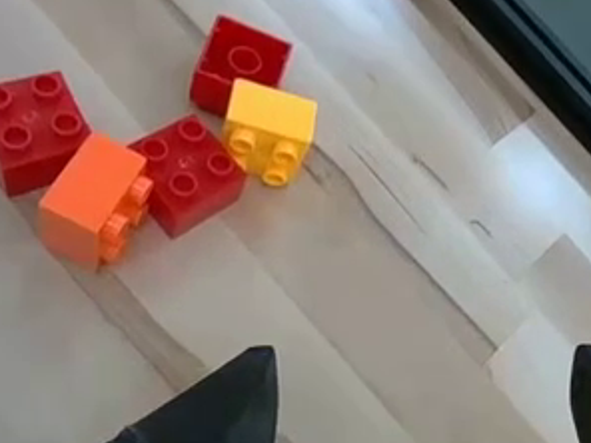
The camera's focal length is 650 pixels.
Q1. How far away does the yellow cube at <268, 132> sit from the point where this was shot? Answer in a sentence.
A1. Looking through the camera, the yellow cube at <268, 132> is about 23.6 centimeters away.

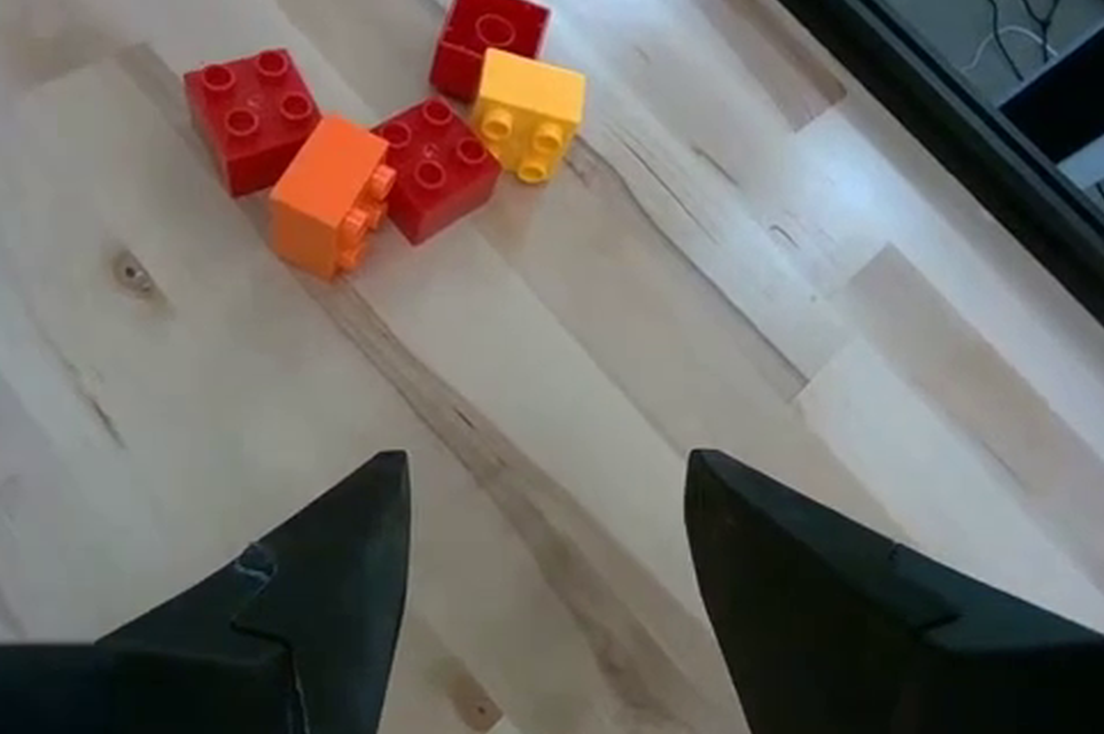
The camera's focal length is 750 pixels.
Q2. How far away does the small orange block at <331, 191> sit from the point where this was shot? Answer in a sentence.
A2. Looking through the camera, the small orange block at <331, 191> is about 19.6 centimeters away.

